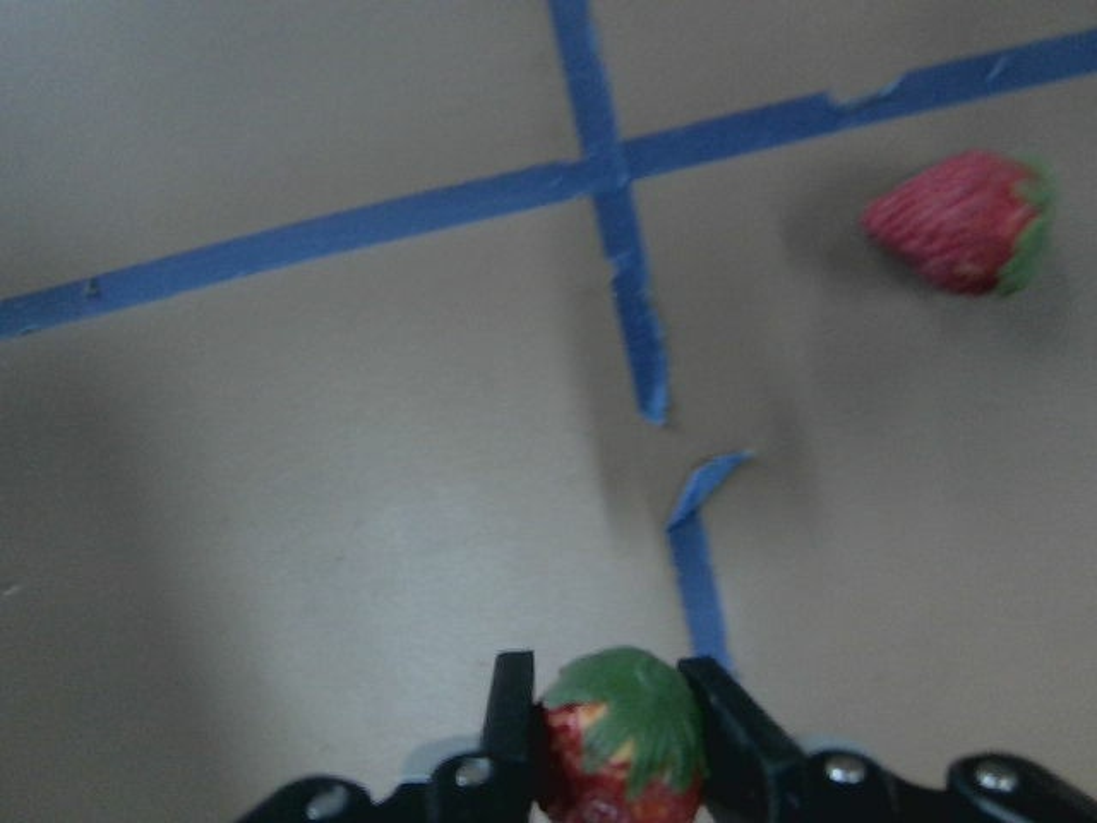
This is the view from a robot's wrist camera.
The strawberry at x=965, y=222 — depth? Answer in centimeters. Digits only. 16.0
Before I do anything, I need to know how wide the strawberry at x=965, y=222 is. Answer in centimeters. Digits only. 3.3
